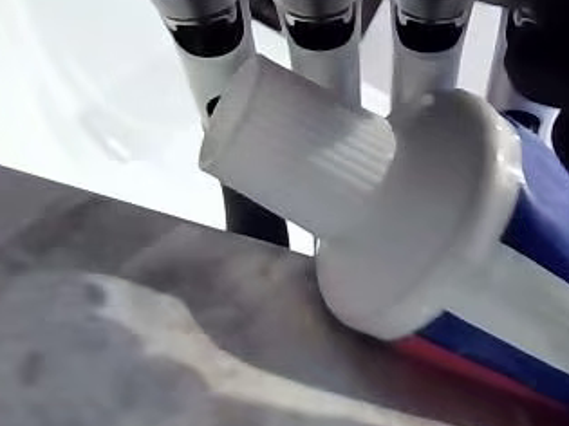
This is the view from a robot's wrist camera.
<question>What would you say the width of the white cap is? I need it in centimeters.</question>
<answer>Roughly 2.6 cm</answer>
